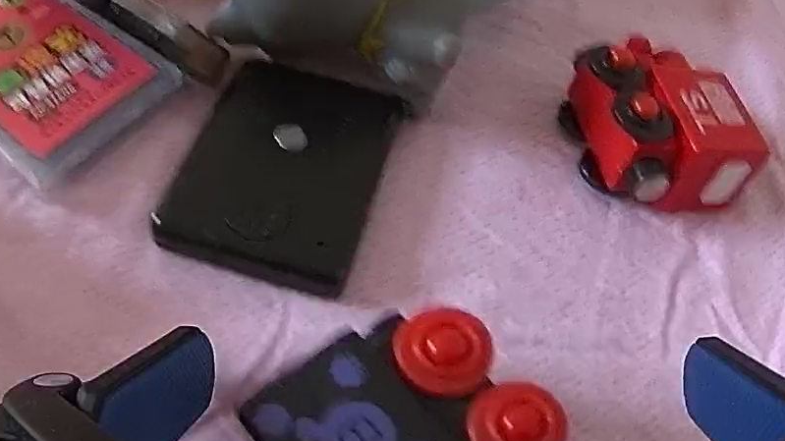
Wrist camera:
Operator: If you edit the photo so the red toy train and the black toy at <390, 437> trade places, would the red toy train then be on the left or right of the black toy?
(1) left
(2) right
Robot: 1
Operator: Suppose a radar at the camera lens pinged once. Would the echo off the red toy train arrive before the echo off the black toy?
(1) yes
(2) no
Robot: 2
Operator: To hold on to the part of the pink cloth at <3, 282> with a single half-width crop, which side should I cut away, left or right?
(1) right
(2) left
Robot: 1
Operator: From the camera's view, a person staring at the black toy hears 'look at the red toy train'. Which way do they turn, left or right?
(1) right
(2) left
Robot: 1
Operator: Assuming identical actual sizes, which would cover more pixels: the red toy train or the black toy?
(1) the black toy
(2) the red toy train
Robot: 1
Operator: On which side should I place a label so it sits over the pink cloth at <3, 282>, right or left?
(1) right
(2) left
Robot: 2
